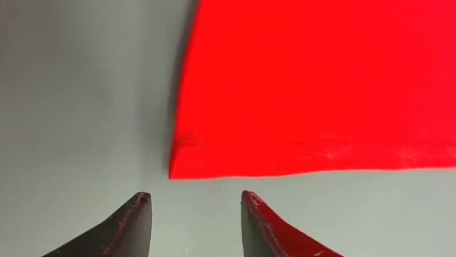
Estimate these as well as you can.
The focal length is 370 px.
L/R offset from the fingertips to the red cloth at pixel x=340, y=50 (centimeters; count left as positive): -7
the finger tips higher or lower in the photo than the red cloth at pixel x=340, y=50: lower
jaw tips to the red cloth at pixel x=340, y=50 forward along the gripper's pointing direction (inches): 3
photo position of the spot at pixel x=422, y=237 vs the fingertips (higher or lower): lower
